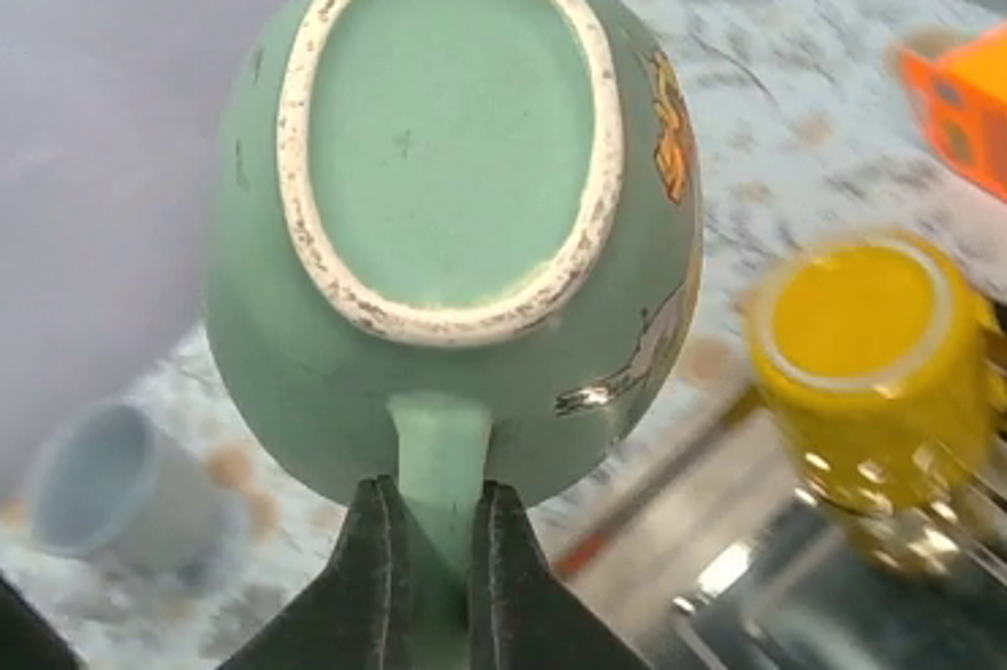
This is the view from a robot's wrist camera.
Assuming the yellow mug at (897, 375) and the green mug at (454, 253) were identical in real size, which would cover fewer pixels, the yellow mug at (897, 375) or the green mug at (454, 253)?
The yellow mug.
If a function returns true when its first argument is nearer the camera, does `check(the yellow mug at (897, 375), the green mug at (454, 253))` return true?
No.
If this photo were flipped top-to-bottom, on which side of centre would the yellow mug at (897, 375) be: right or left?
Right.
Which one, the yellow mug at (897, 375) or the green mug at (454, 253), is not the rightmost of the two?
The green mug.
